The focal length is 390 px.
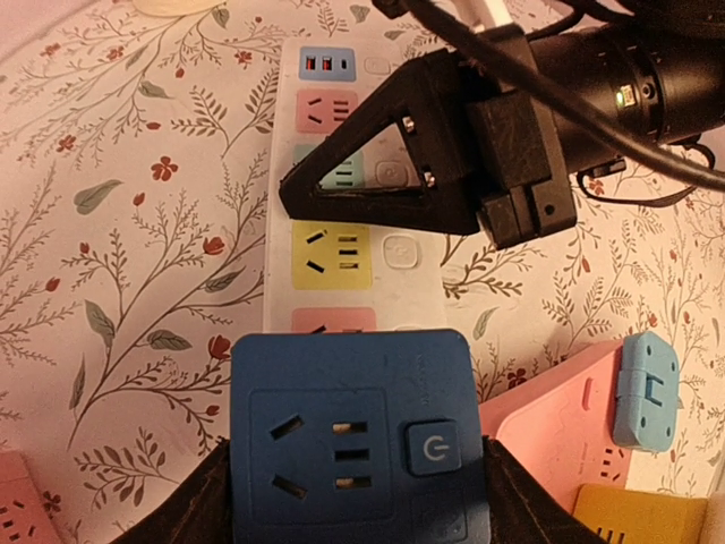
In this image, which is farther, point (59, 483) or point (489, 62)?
point (59, 483)

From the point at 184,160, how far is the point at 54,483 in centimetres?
19.4

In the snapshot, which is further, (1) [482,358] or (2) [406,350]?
(1) [482,358]

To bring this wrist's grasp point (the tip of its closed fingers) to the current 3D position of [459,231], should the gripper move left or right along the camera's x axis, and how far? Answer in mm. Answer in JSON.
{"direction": "right", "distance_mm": 37}

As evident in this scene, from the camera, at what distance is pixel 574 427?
0.153 meters

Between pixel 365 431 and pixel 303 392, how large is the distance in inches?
0.65

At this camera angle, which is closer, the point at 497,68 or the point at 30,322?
the point at 497,68

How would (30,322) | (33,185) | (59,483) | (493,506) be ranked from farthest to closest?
1. (33,185)
2. (30,322)
3. (59,483)
4. (493,506)

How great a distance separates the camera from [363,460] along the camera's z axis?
7.8cm

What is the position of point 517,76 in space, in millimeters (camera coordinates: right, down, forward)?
(40, -48, 84)

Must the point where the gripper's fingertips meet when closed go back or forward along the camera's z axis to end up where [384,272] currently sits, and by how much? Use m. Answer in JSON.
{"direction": "forward", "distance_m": 0.076}

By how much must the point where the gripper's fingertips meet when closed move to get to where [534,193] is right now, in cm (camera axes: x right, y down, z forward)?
(5.0, -7.3, 0.9)

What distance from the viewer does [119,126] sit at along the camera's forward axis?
0.205 metres

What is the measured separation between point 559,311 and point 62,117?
357 mm

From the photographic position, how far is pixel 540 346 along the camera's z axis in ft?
0.684

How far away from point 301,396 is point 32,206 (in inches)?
8.59

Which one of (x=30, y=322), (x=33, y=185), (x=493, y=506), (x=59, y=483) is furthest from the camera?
(x=33, y=185)

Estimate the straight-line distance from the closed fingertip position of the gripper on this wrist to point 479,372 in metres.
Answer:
0.121

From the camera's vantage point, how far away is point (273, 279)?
0.161 metres

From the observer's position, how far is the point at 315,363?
8.7 centimetres

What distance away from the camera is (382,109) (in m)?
0.128

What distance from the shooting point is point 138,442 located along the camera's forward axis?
15.0cm

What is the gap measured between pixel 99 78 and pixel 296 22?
0.160 m

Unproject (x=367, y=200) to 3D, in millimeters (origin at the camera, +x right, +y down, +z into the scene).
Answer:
(3, -26, 152)

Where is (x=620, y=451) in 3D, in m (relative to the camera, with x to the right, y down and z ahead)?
(0.144, 0.102, 0.163)

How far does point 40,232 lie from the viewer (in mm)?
172

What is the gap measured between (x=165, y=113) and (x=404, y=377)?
223 mm
